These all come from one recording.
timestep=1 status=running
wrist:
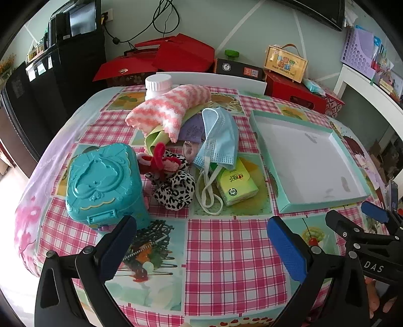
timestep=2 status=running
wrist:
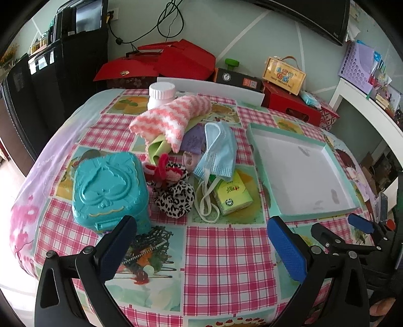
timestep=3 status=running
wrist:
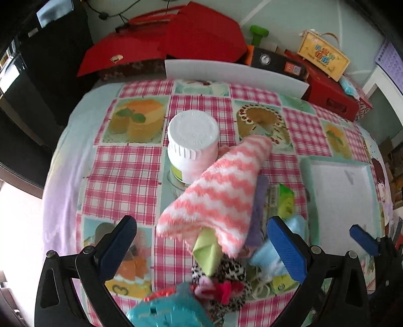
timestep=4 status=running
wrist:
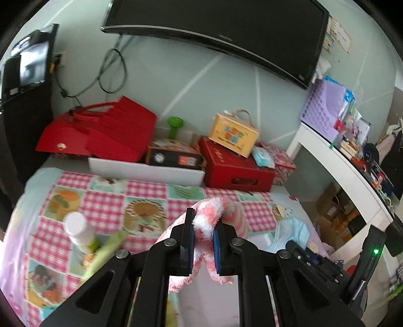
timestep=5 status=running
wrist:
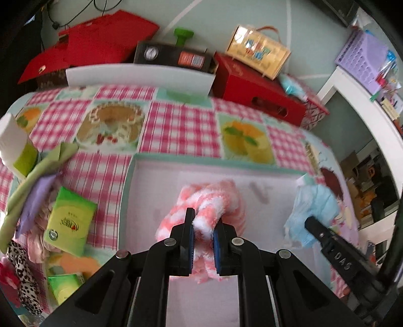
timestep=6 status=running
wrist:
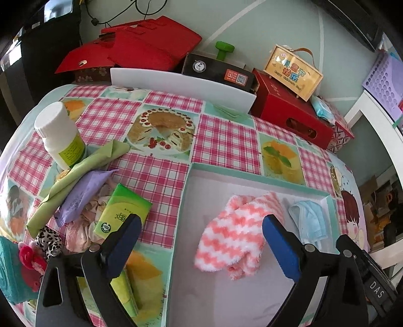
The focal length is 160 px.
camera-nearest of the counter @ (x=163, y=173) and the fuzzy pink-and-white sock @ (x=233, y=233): The fuzzy pink-and-white sock
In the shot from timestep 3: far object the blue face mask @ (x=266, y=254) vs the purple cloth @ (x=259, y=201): The purple cloth
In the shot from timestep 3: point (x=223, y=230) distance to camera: 13.4 centimetres
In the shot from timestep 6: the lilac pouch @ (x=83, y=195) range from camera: 13.9 centimetres
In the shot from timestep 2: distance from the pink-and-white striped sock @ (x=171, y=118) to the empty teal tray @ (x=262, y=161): 16.7 centimetres
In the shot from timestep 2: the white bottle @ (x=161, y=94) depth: 24.2 centimetres
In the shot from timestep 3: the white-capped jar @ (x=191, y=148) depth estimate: 13.4 centimetres
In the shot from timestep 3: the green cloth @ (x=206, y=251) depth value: 14.9 centimetres
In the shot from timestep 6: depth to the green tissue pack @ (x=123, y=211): 14.7 centimetres
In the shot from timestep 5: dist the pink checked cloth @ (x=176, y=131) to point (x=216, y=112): 10.1 centimetres
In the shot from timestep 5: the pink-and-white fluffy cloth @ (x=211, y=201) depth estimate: 11.4 centimetres
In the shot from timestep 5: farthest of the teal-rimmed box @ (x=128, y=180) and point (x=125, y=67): Point (x=125, y=67)
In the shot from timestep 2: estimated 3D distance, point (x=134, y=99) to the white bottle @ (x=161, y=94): 21.3 centimetres
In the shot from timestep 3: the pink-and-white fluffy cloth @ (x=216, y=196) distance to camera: 13.0 centimetres
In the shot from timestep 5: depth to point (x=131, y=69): 27.1 centimetres
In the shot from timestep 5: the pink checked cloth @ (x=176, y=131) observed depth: 23.8 centimetres
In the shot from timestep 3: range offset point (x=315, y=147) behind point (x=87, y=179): 5.9 centimetres
